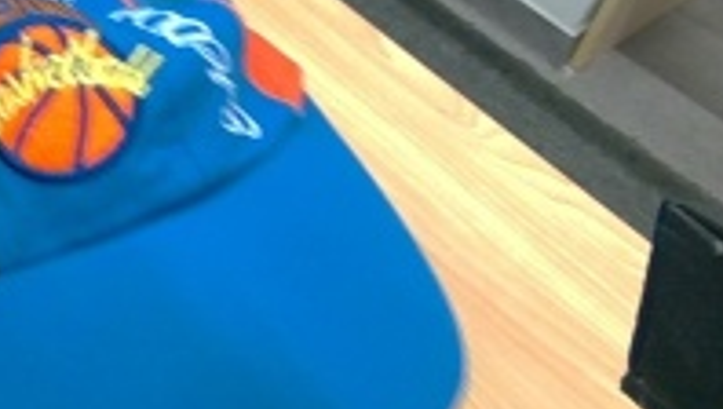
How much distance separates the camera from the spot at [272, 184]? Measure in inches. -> 7.6 in, roughly.
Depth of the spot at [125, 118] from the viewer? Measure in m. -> Estimated at 0.161 m.
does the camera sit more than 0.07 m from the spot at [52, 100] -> Yes
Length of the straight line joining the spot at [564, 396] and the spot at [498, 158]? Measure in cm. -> The distance is about 17.3 cm.
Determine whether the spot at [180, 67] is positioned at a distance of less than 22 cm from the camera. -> Yes
